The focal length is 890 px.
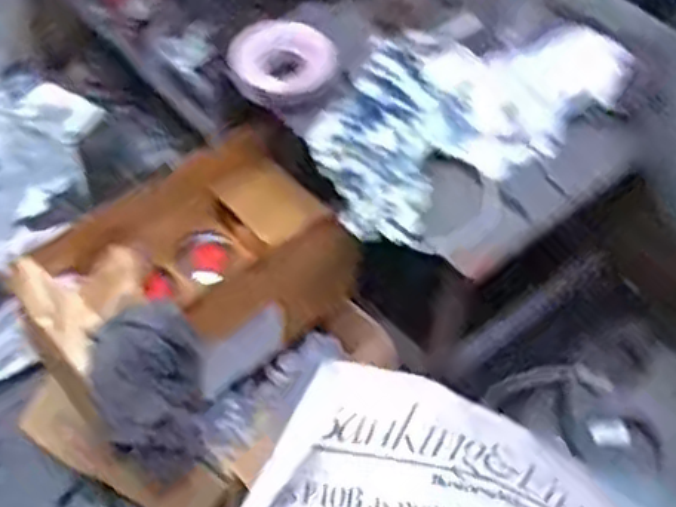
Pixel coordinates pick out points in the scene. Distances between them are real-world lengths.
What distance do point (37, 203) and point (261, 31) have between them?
737 millimetres

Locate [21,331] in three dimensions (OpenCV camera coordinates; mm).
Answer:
(-545, 134, 1541)

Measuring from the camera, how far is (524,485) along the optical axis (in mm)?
479

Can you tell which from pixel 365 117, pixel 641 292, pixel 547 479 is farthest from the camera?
pixel 641 292

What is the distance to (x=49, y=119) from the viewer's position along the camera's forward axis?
5.406 ft

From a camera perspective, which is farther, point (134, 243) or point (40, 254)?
point (134, 243)

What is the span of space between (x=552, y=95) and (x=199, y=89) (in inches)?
21.47

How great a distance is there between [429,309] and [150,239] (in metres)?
0.459

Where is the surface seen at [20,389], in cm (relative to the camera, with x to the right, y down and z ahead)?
(-53.6, 22.8, 150.8)

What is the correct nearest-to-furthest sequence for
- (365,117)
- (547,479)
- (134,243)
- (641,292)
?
(547,479) → (365,117) → (134,243) → (641,292)

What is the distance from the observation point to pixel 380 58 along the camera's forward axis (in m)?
1.239

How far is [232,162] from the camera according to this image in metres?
1.370

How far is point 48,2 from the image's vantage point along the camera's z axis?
1.774m

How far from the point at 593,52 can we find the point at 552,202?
209 millimetres

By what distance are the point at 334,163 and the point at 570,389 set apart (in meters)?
0.649

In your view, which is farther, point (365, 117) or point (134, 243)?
point (134, 243)

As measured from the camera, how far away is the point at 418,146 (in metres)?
1.162

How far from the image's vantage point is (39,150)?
5.563 ft

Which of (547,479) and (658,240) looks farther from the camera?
(658,240)

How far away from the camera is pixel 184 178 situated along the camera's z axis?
131.9 centimetres

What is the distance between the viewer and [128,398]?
3.880 feet

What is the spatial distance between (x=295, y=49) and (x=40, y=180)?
0.734 metres

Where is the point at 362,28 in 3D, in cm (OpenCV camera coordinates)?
(3.9, -35.7, 141.5)
